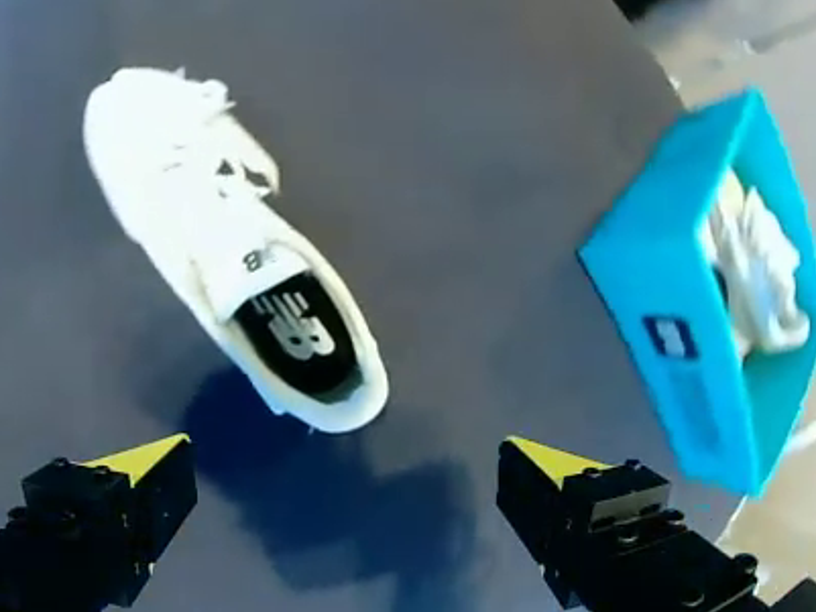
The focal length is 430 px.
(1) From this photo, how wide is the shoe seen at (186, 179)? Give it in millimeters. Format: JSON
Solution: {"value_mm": 71}
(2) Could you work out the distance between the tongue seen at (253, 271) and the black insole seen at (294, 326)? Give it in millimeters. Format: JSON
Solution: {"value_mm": 82}
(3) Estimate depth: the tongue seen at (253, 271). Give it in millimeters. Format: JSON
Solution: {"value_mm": 205}
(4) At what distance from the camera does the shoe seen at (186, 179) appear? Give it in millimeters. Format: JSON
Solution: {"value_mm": 226}
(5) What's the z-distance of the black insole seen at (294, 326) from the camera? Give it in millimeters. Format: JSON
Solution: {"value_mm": 279}
